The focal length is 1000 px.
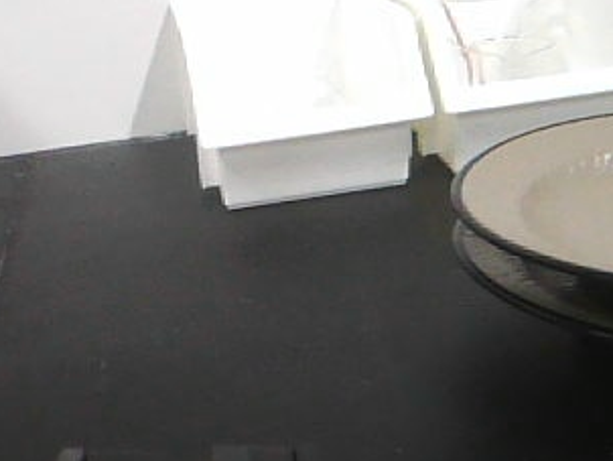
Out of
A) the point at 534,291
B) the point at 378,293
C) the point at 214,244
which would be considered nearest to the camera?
the point at 534,291

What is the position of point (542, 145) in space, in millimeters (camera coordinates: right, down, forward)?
(123, -45, 551)

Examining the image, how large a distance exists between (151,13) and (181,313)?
37.4 cm

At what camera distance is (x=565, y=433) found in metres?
0.43

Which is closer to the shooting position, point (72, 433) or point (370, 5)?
point (72, 433)

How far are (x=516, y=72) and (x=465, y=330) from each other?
0.38 m

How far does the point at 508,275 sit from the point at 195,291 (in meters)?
0.20

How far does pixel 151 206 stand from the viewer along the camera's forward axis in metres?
0.71

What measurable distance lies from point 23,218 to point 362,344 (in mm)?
318

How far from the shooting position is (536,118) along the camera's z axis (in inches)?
27.51

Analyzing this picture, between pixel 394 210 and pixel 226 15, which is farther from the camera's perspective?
pixel 226 15

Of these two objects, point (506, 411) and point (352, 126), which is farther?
point (352, 126)

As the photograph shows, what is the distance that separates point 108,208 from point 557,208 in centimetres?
33.8

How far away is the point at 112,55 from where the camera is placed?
2.797 feet

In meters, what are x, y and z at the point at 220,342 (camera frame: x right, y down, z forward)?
(-0.045, 0.059, 0.523)

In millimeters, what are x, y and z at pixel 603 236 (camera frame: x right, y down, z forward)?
(135, 3, 482)

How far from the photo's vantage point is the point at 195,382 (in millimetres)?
487

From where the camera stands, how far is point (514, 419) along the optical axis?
0.44 meters

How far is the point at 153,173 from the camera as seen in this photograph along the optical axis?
0.78m

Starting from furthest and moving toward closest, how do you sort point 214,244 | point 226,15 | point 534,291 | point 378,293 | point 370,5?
point 226,15
point 370,5
point 214,244
point 378,293
point 534,291

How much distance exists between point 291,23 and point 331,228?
0.27 metres

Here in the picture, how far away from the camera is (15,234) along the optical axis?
68.7cm

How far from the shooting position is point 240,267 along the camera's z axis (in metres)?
0.61
